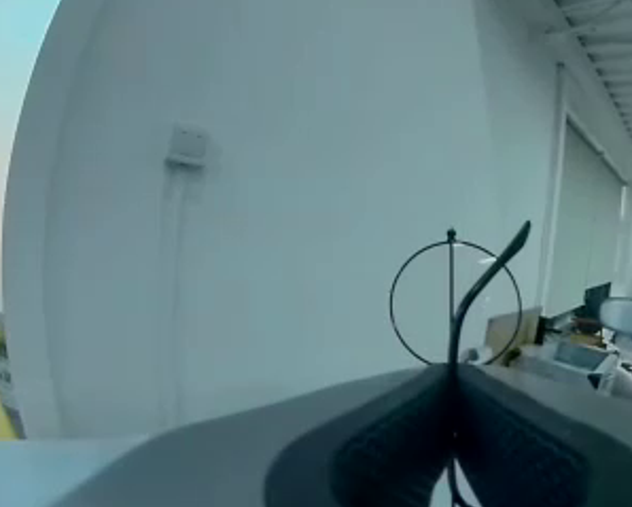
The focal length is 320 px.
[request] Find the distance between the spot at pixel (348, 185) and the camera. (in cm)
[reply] 94.7 centimetres.
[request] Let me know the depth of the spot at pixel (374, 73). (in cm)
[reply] 90.4 centimetres.
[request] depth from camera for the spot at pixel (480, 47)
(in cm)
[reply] 109.6 centimetres.
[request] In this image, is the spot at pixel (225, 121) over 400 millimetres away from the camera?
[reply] Yes.
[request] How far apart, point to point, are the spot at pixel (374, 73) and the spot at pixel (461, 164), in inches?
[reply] 20.9 inches.
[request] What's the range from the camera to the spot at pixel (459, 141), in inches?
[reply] 44.5 inches.
